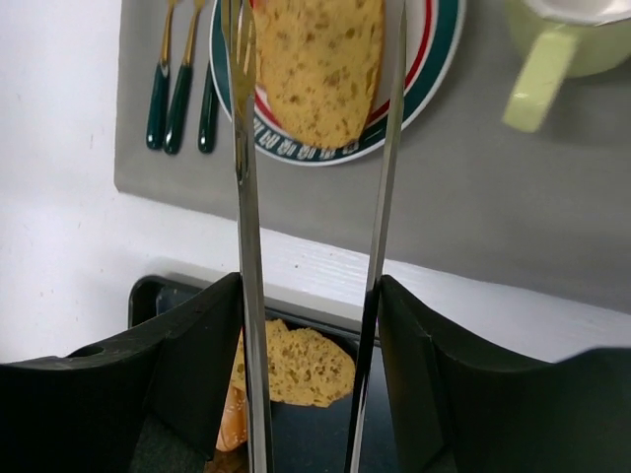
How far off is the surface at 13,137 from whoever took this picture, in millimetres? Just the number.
510
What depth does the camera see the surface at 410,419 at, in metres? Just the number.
0.09
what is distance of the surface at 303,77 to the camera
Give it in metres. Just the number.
0.26
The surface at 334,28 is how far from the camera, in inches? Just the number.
10
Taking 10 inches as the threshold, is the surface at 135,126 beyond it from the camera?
yes
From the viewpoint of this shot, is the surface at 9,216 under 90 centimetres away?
yes
